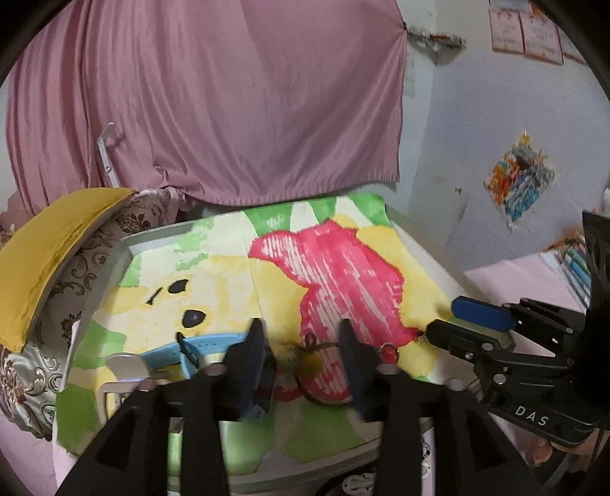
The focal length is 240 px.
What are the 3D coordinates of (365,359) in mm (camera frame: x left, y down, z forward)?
(-25, 36, 84)

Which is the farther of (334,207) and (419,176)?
(419,176)

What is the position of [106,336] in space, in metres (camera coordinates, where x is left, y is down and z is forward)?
(0.175, 0.064, 0.150)

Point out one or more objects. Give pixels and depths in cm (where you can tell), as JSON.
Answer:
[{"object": "pink curtain", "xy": [228, 95], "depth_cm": 78.8}, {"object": "yellow cushion", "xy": [50, 244]}, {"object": "cartoon cloth", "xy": [236, 275], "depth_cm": 22.5}, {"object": "yellow pompom", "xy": [309, 362], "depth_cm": 15.9}, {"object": "light blue watch strap", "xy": [192, 342], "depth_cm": 14.1}]

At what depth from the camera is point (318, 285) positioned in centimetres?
21.9

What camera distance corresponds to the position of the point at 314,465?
98mm

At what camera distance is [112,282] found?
7.40 inches

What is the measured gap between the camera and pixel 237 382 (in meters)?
0.066

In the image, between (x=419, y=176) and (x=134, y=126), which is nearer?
(x=134, y=126)

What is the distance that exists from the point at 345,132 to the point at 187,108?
77.0 centimetres

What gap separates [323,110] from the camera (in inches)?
35.68

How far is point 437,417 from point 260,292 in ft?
0.578

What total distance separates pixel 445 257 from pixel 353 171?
107.9 centimetres

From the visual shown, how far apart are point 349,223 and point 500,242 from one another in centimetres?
95.6

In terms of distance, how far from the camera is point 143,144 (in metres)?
0.842

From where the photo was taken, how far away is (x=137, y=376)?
106mm

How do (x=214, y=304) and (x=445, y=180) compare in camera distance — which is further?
(x=445, y=180)

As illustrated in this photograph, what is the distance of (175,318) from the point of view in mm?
180
